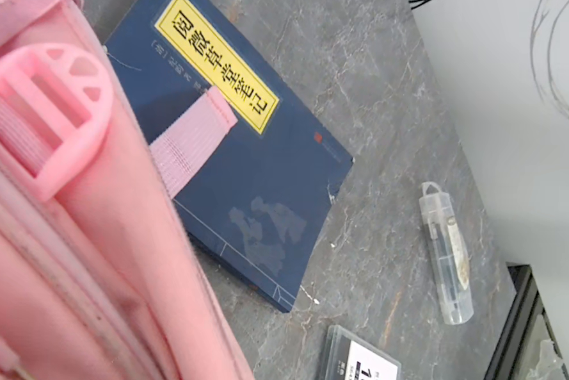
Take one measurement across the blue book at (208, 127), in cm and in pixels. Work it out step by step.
Actual size ≈ 18.4 cm
Endpoints: (117, 25), (314, 246)
Apparent size = √((314 − 117)² + (246 − 25)²) = 296 px
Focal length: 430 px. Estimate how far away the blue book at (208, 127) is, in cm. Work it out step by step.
Distance = focal length × actual size ÷ apparent size = 430 × 18.4 ÷ 296 = 26.7 cm
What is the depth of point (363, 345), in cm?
34.3
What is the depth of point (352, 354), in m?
0.332
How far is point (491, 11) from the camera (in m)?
0.500
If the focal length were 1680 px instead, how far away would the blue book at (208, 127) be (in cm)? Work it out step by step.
Distance = focal length × actual size ÷ apparent size = 1680 × 18.4 ÷ 296 = 104.4 cm
